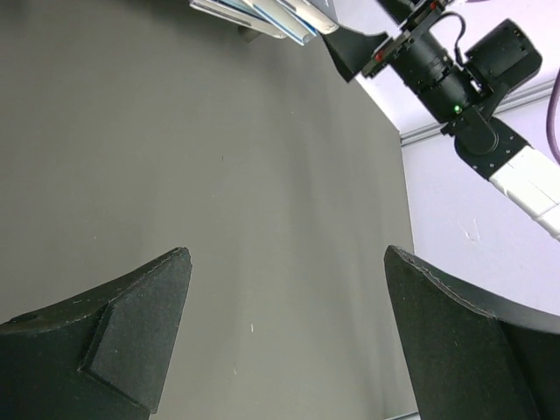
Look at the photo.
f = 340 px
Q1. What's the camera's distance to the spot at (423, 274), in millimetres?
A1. Estimated at 107 mm.

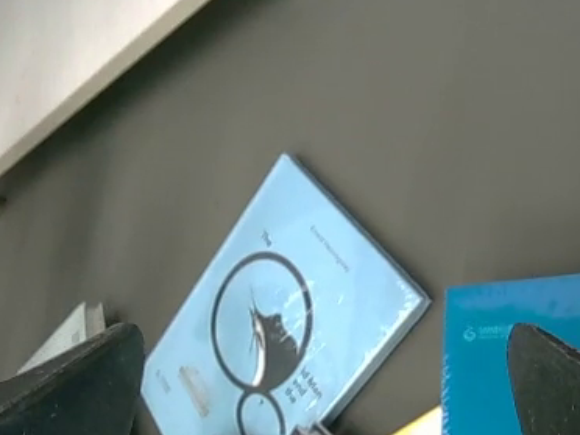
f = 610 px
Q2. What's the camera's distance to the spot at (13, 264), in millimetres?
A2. Estimated at 679 mm.

